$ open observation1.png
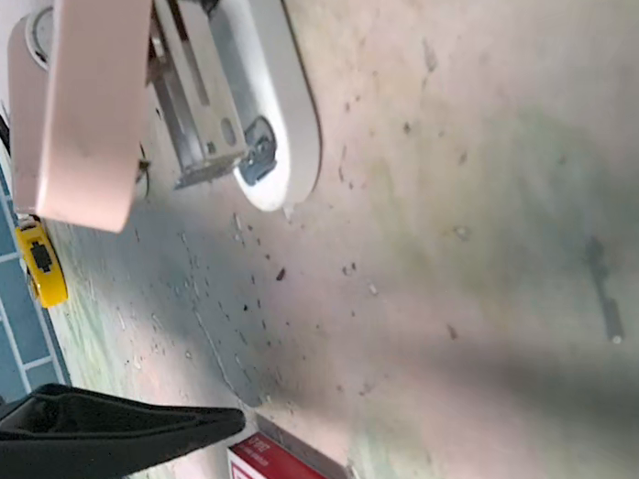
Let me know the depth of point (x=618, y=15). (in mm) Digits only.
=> 73
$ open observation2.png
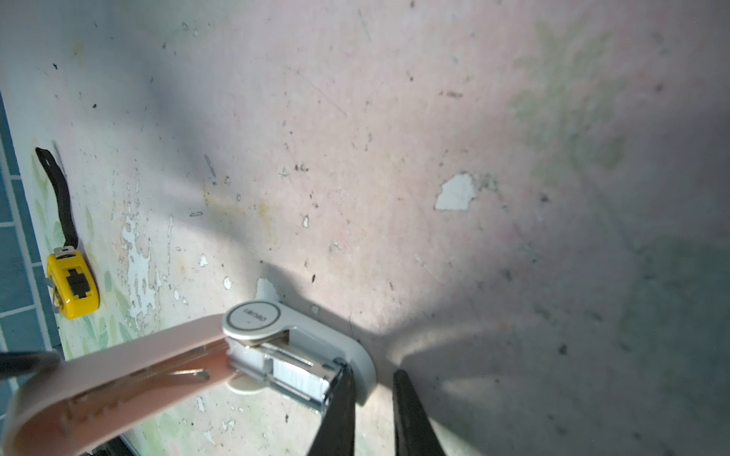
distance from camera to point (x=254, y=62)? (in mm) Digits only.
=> 105
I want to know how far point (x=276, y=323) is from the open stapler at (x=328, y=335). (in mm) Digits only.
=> 22
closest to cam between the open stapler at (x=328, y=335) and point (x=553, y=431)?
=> point (x=553, y=431)
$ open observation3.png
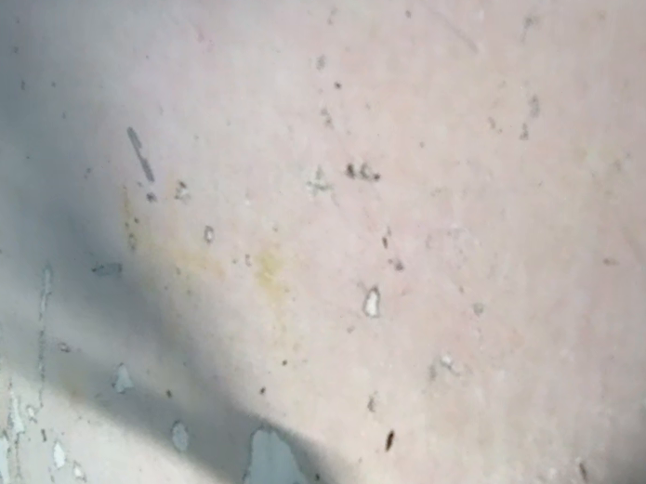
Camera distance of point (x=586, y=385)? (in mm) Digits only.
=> 79
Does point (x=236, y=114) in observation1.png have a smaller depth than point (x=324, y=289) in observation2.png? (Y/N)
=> N.
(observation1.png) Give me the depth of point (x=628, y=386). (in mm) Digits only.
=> 80
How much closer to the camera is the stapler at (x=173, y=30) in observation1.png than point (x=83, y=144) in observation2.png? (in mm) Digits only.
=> 89
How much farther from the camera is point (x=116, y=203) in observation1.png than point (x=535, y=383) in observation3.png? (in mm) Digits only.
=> 25
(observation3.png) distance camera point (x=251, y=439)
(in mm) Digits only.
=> 136
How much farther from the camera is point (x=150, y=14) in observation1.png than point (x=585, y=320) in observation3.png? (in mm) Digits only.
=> 42
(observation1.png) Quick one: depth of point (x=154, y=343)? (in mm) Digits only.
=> 288
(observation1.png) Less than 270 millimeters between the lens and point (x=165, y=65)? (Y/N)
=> Y.
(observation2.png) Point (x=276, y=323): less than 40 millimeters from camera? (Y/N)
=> N.
